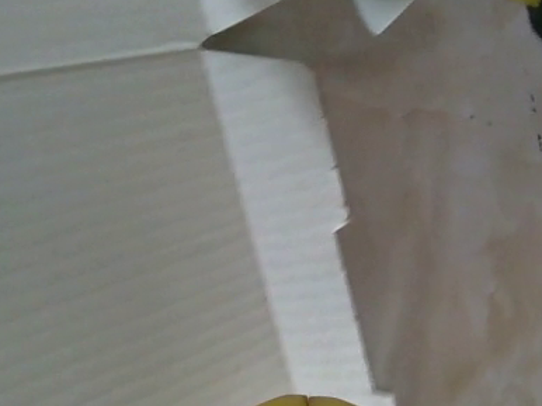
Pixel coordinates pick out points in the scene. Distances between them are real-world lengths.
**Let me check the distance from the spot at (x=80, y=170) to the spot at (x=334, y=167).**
6.5 centimeters.

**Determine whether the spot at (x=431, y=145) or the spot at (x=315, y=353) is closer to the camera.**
The spot at (x=315, y=353).

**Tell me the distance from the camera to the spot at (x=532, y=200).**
18.6 centimeters.

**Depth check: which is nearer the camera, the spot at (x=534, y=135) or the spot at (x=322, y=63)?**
The spot at (x=322, y=63).

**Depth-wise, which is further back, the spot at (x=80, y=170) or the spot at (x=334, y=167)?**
The spot at (x=334, y=167).

